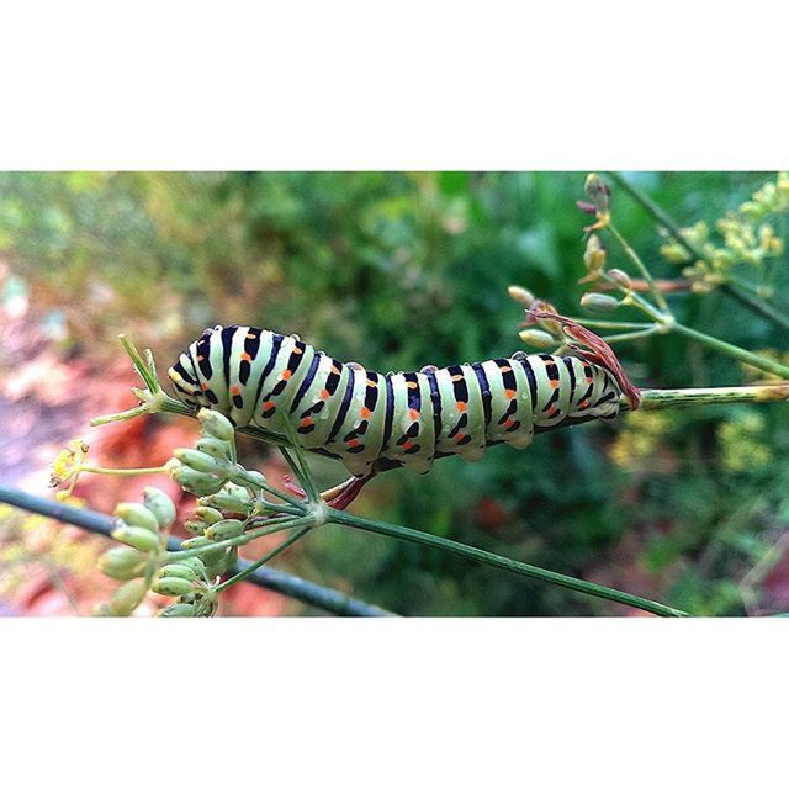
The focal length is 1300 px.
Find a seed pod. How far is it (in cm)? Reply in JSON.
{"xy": [231, 498], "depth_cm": 11.6}
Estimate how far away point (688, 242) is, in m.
0.173
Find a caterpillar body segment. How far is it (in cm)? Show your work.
Location: (387, 400)
Opposite edges: (173, 381), (617, 411)
Span in pixels = sqrt((617 - 173)^2 + (411 - 381)^2) = 445 px
Physical span ≈ 4.5 cm
Distance from the camera = focal length * physical span / span in pixels = 1300 * 4.5 / 445 = 13.1 cm
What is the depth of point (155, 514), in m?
0.111
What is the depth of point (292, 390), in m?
0.127
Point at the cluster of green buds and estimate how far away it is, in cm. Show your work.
Location: (137, 550)
Opposite edges: (115, 615), (157, 488)
Span in pixels = sqrt((157 - 115)^2 + (615 - 488)^2) = 134 px
Physical span ≈ 1.1 cm
Distance from the camera = focal length * physical span / span in pixels = 1300 * 1.1 / 134 = 10.7 cm
